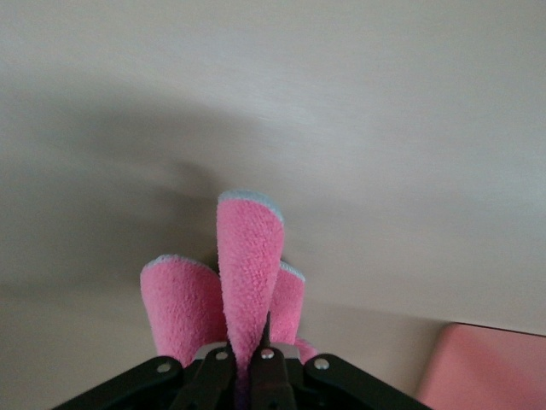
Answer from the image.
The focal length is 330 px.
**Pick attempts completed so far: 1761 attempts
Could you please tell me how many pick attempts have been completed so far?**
1761 attempts

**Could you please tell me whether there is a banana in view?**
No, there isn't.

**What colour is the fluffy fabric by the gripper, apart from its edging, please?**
The fluffy fabric is pink.

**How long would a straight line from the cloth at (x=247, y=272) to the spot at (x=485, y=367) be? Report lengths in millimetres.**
Roughly 275 millimeters in a straight line.

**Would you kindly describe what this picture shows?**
A black gripper is at a folded, fluffy pink cloth with pale blue edging, in front of a plain pale surface, with a smooth pink object at the lower right.

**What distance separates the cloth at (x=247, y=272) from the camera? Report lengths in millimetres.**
Looks like 137 millimeters.

